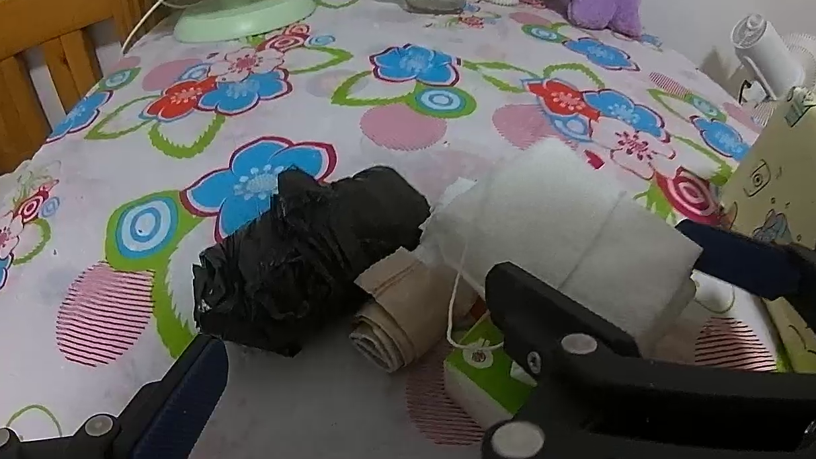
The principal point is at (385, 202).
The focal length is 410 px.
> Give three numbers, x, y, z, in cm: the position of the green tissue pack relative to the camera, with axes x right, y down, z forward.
(2.9, 4.5, 11.5)
